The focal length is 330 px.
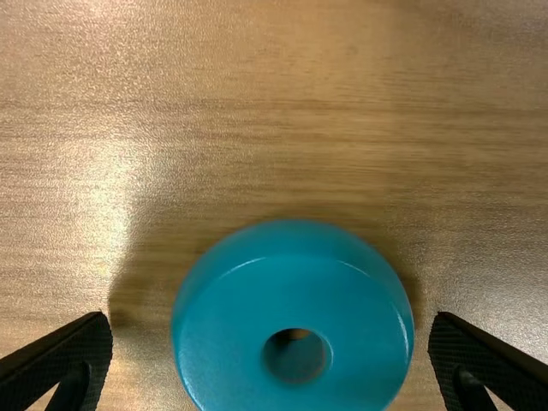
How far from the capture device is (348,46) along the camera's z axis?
0.080 m

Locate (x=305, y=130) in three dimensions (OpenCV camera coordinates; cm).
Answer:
(0.9, -2.0, 8.6)

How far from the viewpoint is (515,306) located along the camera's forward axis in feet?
0.326

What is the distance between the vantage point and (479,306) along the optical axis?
99 millimetres

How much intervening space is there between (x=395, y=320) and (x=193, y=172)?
6.2 cm

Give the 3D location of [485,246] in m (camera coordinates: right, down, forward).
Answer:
(0.062, 0.011, 0.094)

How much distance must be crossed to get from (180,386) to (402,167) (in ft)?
0.313

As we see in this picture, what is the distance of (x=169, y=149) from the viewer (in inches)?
3.42

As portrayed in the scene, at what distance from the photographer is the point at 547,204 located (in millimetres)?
91

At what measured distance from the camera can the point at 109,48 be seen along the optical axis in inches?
3.16

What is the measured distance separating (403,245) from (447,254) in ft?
0.044

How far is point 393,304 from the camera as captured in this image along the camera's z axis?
76 mm

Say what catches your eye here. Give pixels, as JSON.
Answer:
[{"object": "light blue plastic ring", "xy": [227, 347]}]

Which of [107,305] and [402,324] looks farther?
[107,305]

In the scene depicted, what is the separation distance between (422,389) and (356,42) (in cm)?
10.7

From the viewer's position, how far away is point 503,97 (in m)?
0.084
